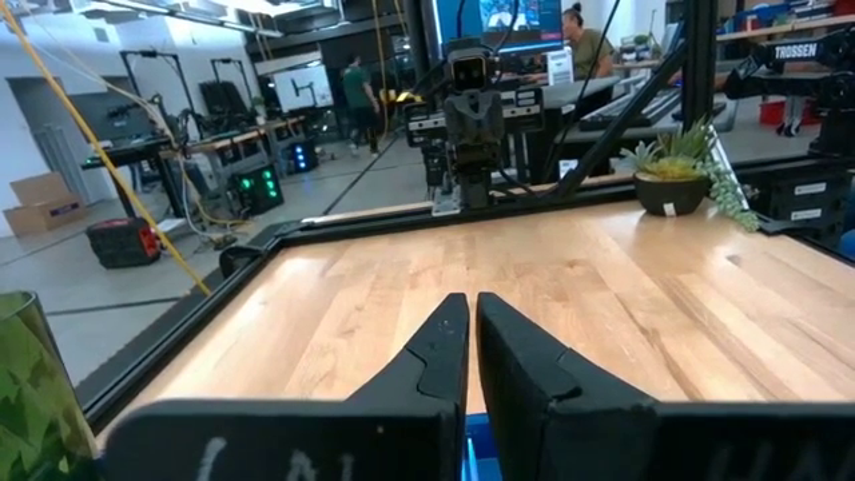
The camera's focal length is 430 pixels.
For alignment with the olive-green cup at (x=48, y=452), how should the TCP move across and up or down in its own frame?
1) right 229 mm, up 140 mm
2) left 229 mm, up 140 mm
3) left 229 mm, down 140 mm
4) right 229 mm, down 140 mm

3

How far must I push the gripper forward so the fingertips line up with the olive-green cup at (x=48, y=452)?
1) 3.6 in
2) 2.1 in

1

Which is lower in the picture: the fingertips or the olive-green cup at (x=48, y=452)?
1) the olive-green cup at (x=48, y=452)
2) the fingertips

1

